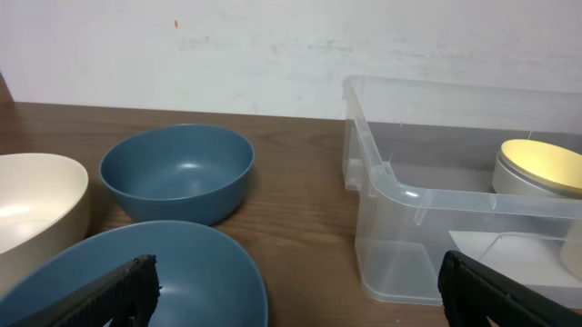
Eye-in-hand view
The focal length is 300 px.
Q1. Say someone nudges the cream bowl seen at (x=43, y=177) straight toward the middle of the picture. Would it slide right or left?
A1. right

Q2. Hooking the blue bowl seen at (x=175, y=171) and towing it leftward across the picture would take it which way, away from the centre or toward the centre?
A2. away from the centre

